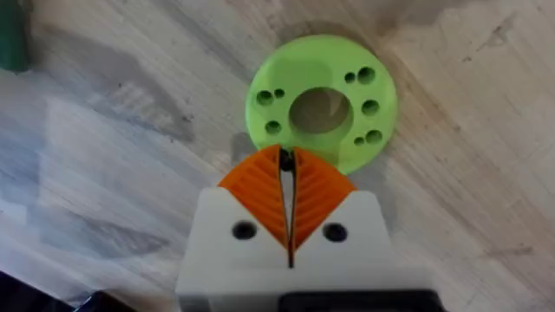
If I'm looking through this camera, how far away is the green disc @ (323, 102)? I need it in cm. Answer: roughly 20.0 cm
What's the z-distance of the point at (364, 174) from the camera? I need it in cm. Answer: roughly 22.6 cm
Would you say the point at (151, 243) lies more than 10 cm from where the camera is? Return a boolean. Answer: true
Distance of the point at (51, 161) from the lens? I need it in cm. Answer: roughly 22.8 cm
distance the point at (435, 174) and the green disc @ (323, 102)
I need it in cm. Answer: roughly 9.9 cm
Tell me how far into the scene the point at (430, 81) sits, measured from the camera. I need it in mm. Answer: roughly 194 mm
